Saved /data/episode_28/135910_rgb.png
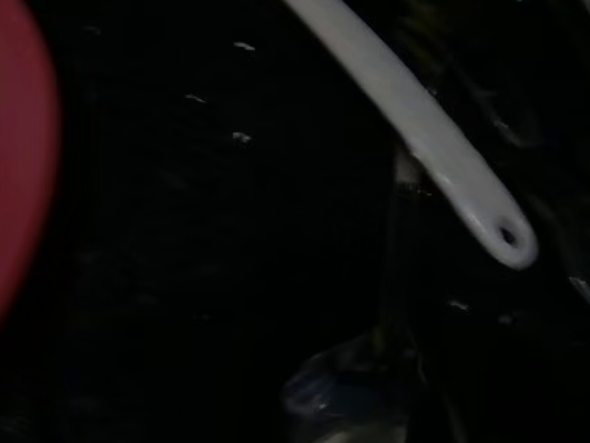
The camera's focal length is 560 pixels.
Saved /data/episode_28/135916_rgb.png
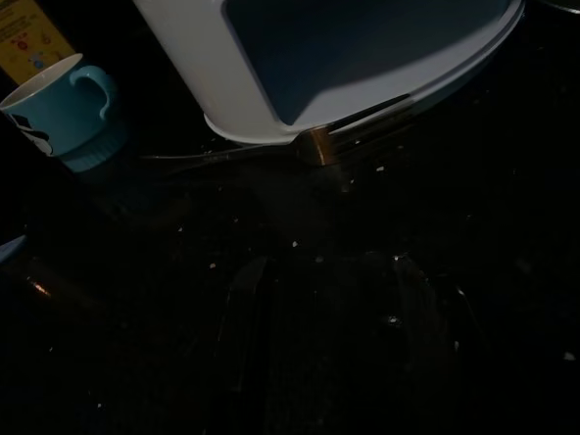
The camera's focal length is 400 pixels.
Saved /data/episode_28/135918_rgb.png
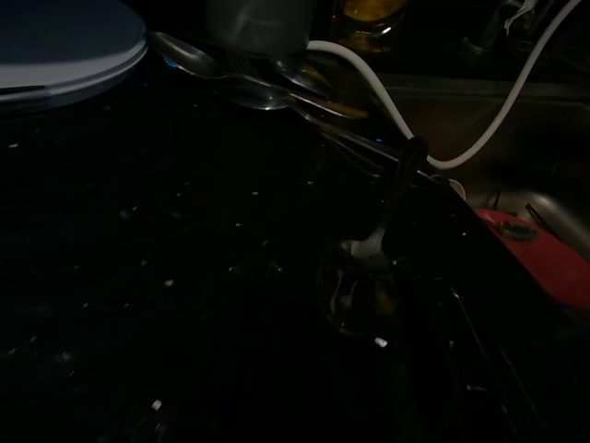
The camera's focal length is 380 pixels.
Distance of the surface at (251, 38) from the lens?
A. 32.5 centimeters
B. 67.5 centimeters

A

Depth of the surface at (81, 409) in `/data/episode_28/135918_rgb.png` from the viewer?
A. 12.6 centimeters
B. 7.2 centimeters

A

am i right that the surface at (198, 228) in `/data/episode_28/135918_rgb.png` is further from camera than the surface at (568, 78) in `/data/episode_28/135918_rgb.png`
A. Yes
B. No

B

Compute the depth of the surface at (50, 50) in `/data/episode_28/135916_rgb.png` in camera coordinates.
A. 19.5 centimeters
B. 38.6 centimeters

B

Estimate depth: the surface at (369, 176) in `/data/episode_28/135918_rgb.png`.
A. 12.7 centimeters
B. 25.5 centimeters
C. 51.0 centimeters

B

